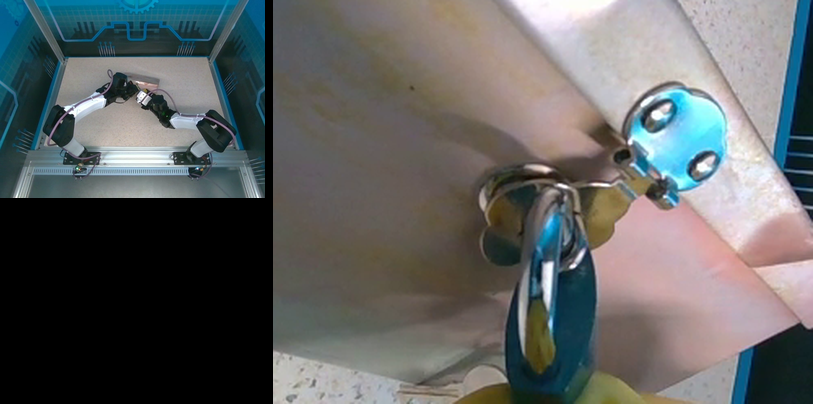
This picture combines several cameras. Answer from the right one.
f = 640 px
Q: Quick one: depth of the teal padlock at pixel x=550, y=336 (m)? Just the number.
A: 0.074
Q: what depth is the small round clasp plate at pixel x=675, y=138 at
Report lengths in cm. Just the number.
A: 7.6
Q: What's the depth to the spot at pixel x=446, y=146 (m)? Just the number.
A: 0.075
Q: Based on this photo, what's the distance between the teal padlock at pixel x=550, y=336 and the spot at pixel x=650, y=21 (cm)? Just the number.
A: 3.7
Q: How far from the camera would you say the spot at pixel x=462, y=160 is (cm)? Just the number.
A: 7.8
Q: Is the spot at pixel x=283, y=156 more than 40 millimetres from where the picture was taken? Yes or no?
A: Yes.
